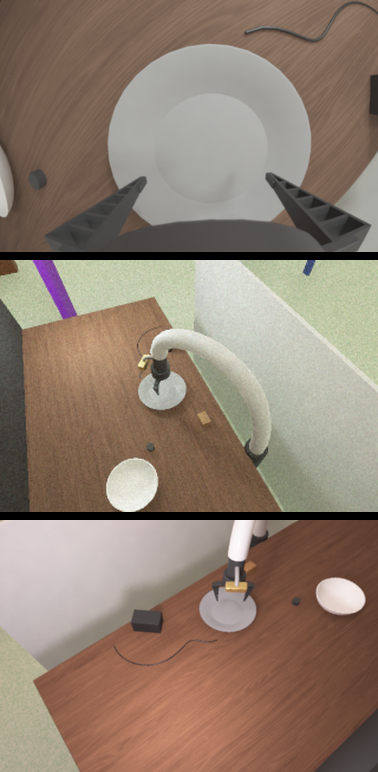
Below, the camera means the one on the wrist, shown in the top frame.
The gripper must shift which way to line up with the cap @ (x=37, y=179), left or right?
Left
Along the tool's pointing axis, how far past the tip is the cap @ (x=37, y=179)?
36 millimetres
